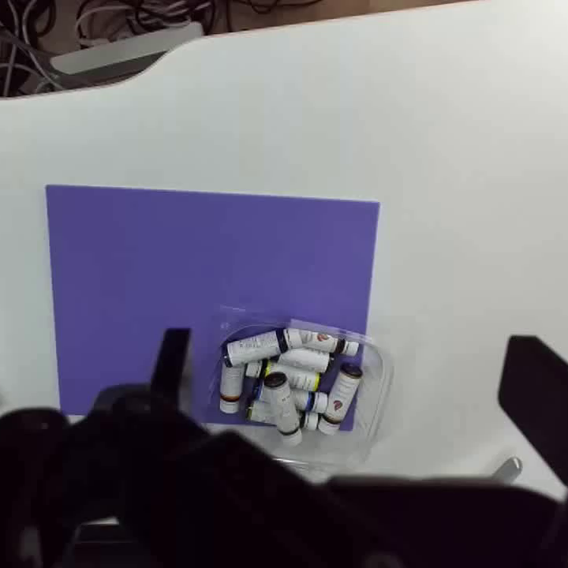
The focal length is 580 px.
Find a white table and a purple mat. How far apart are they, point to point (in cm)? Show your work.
White table: at (523, 198), depth ≈ 55.7 cm
Purple mat: at (207, 252), depth ≈ 58.2 cm
Difference across the image ≈ 30.9 cm
Depth difference = 58.2 - 55.7 = 2.5 cm
Distance = √(difference across the image² + depth difference²) = √(30.9² + 2.5²) = 31.0 cm
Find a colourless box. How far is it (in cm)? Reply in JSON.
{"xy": [380, 386], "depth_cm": 62.7}
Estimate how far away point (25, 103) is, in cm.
53.8
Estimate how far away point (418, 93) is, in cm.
52.7
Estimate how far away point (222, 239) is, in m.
0.577
